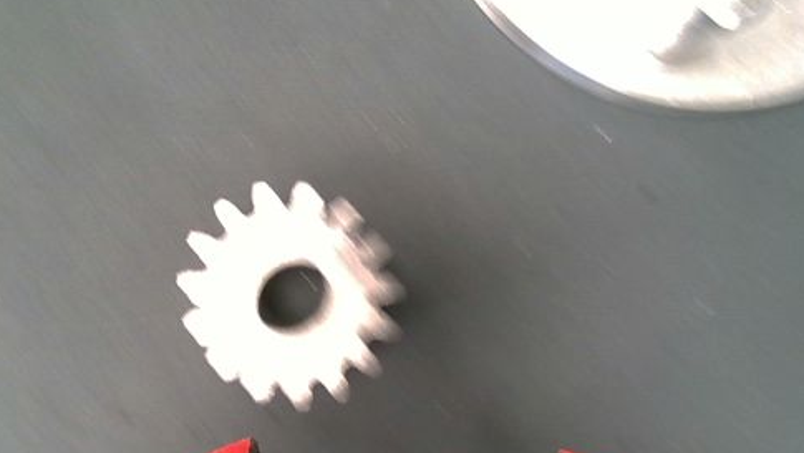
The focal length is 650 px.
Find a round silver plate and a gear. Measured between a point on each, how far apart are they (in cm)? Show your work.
Round silver plate: at (730, 9), depth ≈ 13.6 cm
Gear: at (307, 233), depth ≈ 12.7 cm
Offset across the image ≈ 10.2 cm
Depth offset = 13.6 − 12.7 = 0.9 cm
Distance = √(offset across the image² + depth offset²) = √(10.2² + 0.9²) = 10.2 cm
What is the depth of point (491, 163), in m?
0.145
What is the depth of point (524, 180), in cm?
14.6
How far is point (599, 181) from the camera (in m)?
0.147
